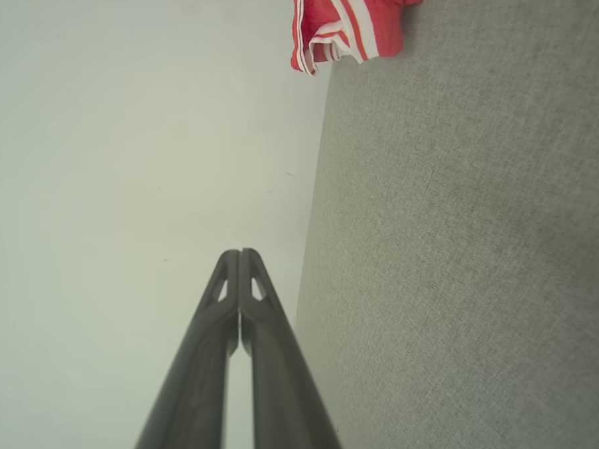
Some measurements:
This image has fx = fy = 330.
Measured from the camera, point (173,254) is 58.5 centimetres away.
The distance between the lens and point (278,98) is 54.8 centimetres.
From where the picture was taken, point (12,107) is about 46.1 centimetres away.
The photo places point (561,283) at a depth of 13.9 centimetres.
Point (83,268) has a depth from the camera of 54.7 centimetres.
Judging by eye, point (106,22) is 46.2 centimetres from the camera.
